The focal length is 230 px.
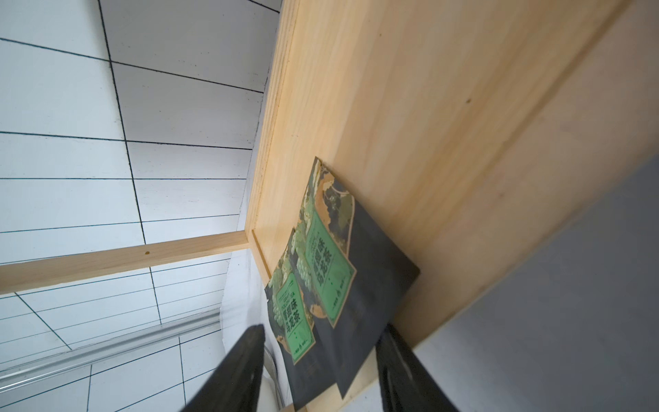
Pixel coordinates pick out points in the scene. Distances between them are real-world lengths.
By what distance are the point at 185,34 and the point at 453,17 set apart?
9.45 inches

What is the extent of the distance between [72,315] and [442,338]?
0.61m

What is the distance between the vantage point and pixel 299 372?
0.512ft

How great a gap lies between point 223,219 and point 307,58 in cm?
32.6

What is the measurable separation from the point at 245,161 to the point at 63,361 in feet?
1.95

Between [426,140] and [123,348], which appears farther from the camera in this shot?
[123,348]

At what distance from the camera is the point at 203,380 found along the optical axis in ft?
1.88

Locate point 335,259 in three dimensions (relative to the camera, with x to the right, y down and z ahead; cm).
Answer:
(0.8, 2.6, 12.0)

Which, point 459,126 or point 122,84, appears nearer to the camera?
point 459,126

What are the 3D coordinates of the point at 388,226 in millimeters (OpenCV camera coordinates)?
(29, 8, 99)

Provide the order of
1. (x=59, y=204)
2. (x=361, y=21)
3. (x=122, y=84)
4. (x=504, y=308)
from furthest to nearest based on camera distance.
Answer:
(x=59, y=204), (x=122, y=84), (x=361, y=21), (x=504, y=308)

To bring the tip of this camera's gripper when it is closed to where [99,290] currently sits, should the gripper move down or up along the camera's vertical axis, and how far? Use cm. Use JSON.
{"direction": "down", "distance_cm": 8.8}

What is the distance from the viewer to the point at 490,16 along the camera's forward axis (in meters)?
0.06

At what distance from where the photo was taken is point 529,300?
0.08 m

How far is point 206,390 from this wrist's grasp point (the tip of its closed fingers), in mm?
46

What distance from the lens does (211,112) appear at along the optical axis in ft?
0.90

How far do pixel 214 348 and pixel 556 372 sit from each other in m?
0.73

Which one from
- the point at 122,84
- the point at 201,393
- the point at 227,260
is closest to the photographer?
the point at 201,393

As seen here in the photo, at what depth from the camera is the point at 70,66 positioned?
19.7 centimetres

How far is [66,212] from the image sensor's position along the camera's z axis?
0.28 metres

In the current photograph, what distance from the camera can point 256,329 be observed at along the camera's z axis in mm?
89

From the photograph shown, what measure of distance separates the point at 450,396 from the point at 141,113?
33.2 centimetres

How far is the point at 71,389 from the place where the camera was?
486 millimetres

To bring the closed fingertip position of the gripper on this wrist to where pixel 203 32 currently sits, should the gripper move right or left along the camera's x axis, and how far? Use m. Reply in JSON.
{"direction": "left", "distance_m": 0.112}

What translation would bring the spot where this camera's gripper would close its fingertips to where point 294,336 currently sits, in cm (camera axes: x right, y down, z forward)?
(-1.9, 3.4, 6.4)

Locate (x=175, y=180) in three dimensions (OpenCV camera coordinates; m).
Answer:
(-0.198, -0.033, 0.316)
